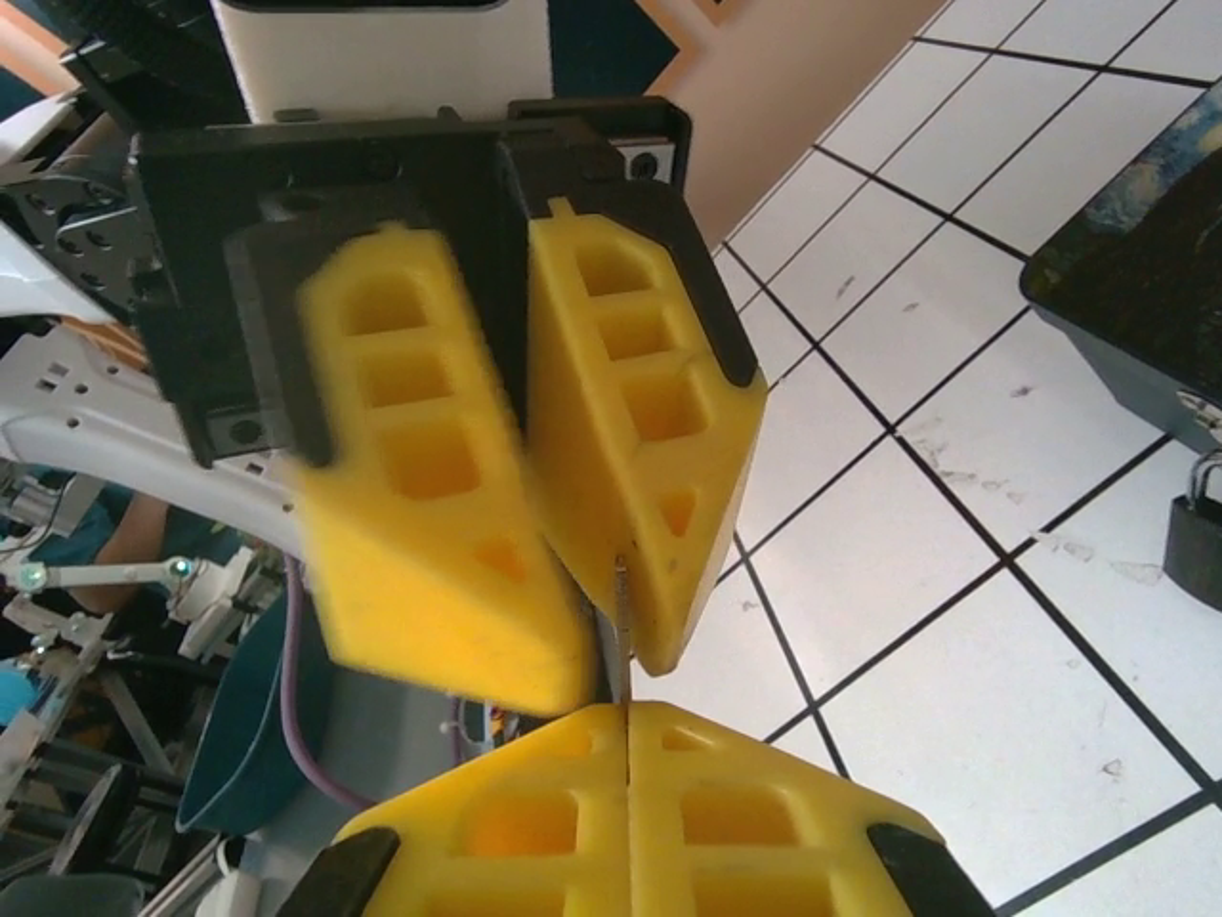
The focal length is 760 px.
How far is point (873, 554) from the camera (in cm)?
34.1
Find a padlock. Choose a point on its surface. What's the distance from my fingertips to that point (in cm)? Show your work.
Where the fingertips would meet: pixel (627, 744), depth ≈ 9.3 cm
Padlock: pixel (1194, 530), depth ≈ 22.2 cm
Forward = object depth − fingertip depth = 22.2 − 9.3 = 12.9 cm
Right of the fingertips ≈ 17.2 cm
Down from the fingertips ≈ -1.5 cm
Straight-line distance = √(forward² + right² + down²) = √(12.9² + 17.2² + (-1.5)²) = 21.6 cm
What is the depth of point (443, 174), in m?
0.122
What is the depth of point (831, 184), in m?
0.540
